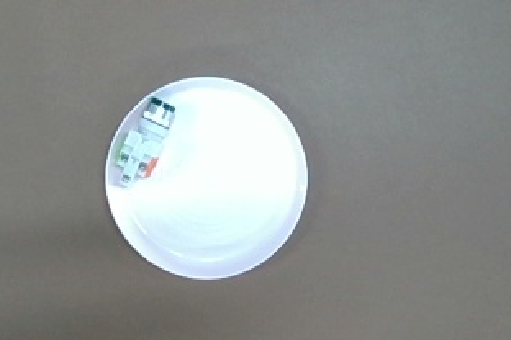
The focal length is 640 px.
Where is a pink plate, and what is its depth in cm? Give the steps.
Position in the image: (233, 218)
Edge pixels: (134, 107), (278, 250)
Size in pixels = sqrt((278 - 134)^2 + (250 - 107)^2) = 203 px
Physical size: about 18.5 cm
Depth = focal length * physical size / size in pixels = 640 * 18.5 / 203 = 58.3 cm
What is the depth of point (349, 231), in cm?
59.7
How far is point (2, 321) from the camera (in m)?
0.62
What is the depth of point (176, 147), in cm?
58.8
